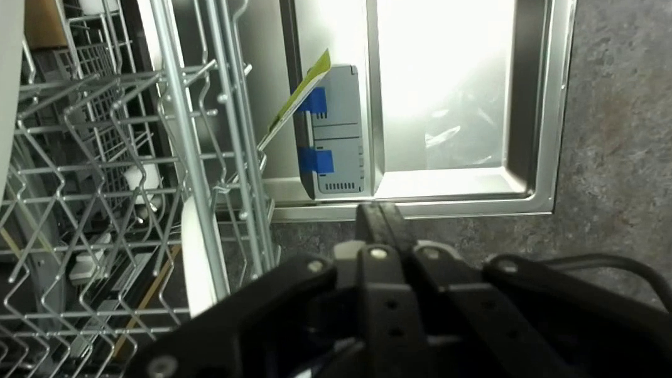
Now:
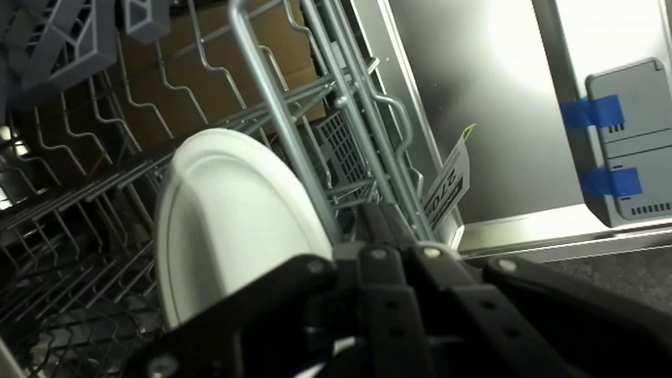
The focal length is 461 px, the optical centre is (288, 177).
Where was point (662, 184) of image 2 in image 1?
[347, 167]
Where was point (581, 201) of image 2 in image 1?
[297, 174]
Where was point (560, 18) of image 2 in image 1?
[294, 14]
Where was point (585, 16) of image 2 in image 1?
[312, 17]
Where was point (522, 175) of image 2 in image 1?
[257, 145]
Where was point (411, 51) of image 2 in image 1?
[176, 10]
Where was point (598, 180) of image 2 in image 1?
[308, 157]
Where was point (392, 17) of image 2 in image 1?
out of view
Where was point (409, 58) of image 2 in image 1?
[174, 16]
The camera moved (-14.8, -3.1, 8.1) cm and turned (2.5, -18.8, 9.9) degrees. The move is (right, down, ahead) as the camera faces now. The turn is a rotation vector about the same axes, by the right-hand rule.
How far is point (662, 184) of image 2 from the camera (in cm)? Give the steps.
Same point in image 1: (347, 167)
Lens distortion: small
With the camera's turn undone = (347, 167) rotated by (-2.5, 18.8, -9.9) degrees = (512, 162)
Parallax in x = 512 - 662 = -150 px
Pixels from centre = 512 - 288 = 224 px
Depth = (focal length · move right - pixels from centre · move ahead) / parallax = (461 · (-14.8) - 224 · 8.1) / (-150) = (-6822.8 - 1814.4) / (-150) = -8637.2 / (-150) = 57.6 cm
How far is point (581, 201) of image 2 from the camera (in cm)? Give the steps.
Same point in image 1: (297, 174)
Lens distortion: small
With the camera's turn undone = (297, 174) rotated by (-2.5, 18.8, -9.9) degrees = (455, 179)
Parallax in x = 455 - 581 = -126 px
Pixels from centre = 455 - 288 = 167 px
Depth = (focal length · move right - pixels from centre · move ahead) / parallax = (461 · (-14.8) - 167 · 8.1) / (-126) = (-6822.8 - 1352.7) / (-126) = -8175.5 / (-126) = 64.9 cm
